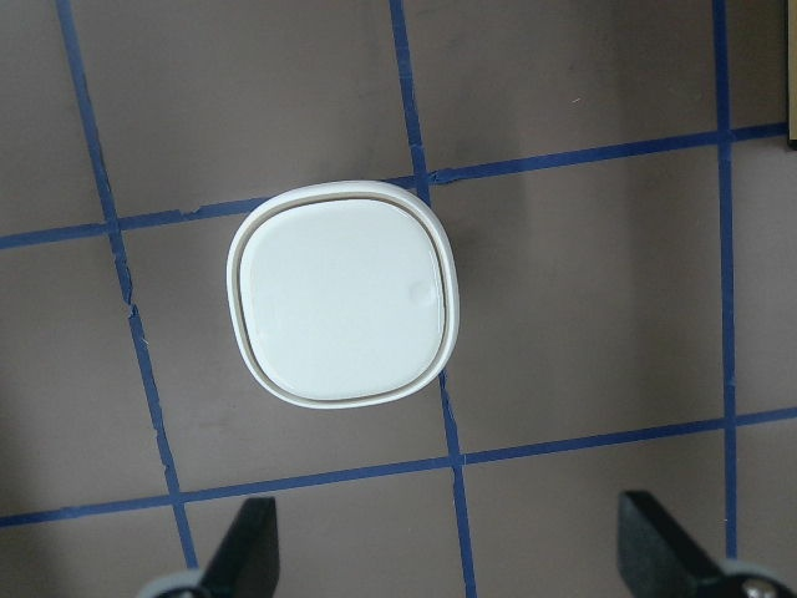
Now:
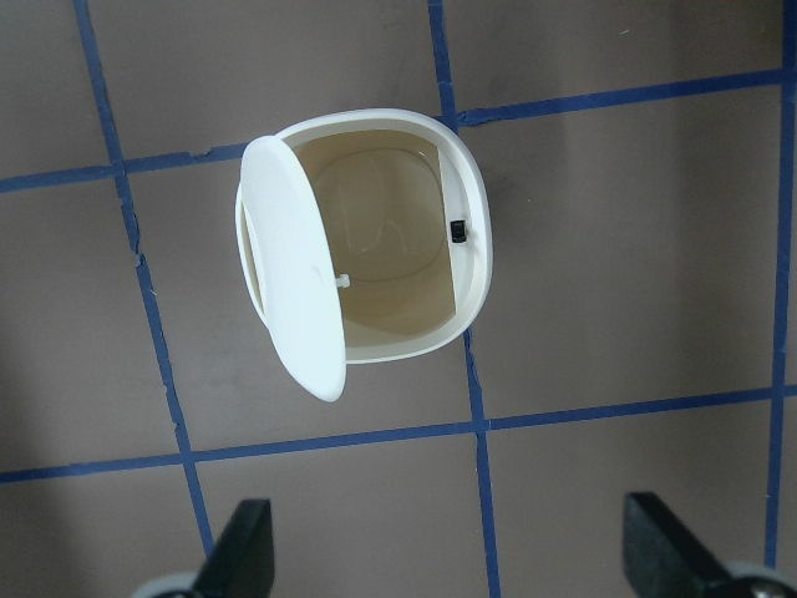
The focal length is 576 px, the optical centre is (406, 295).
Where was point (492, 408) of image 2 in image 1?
[467, 443]
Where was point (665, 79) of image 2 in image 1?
[614, 141]
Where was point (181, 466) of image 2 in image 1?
[170, 507]
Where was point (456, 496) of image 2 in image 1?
[435, 529]
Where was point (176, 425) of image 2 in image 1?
[165, 467]
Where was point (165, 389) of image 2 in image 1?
[155, 432]
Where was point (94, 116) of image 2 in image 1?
[90, 178]
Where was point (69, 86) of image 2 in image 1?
[67, 151]
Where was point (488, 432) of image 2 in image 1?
[464, 466]
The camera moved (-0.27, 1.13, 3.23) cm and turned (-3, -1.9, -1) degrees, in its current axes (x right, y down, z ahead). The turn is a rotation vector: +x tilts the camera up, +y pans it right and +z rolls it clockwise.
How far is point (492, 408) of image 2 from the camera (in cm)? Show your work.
In image 1: (467, 443)
Lens distortion: small
With the camera's turn undone = (467, 443) rotated by (3, 1.9, 1) degrees = (483, 413)
Shift in x = 483 - 492 = -9 px, too small to triangulate
Depth ≈ 45.6 cm
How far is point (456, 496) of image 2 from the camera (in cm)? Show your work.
In image 1: (435, 529)
Lens distortion: small
With the camera's turn undone = (435, 529) rotated by (3, 1.9, 1) degrees = (450, 496)
Shift in x = 450 - 456 = -6 px, too small to triangulate
Depth ≈ 47.7 cm
